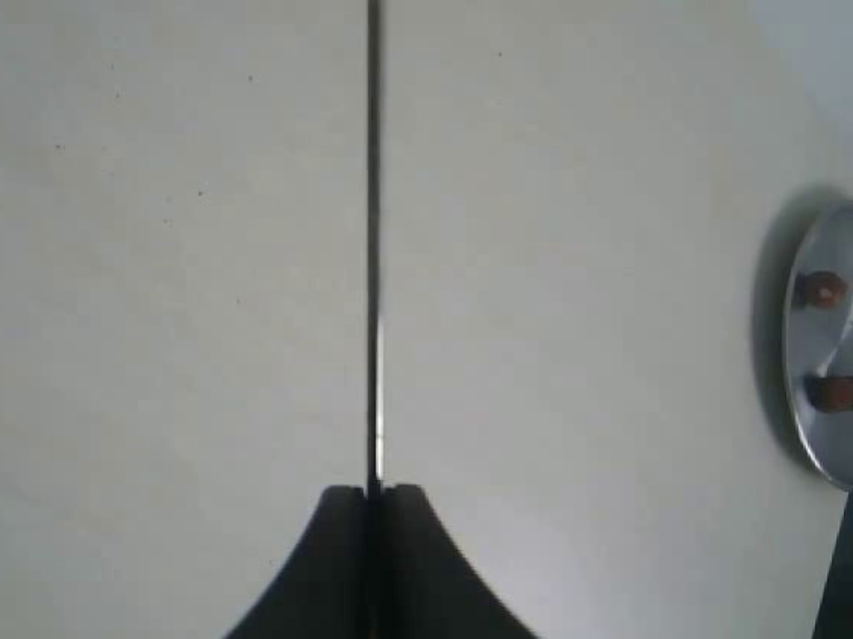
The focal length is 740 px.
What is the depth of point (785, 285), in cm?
49.2
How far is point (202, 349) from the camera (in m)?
0.27
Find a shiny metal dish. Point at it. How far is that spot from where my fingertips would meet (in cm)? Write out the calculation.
Where the fingertips would meet: at (375, 545), depth ≈ 12.0 cm
Shiny metal dish: at (817, 321), depth ≈ 49.9 cm
Ahead = object depth - fingertip depth = 49.9 - 12.0 = 37.9 cm
Right of the fingertips ≈ 29.7 cm
Down from the fingertips ≈ -4.3 cm
Total distance = √(ahead² + right² + down²) = √(37.9² + 29.7² + (-4.3)²) = 48.3 cm
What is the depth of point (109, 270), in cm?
25.5
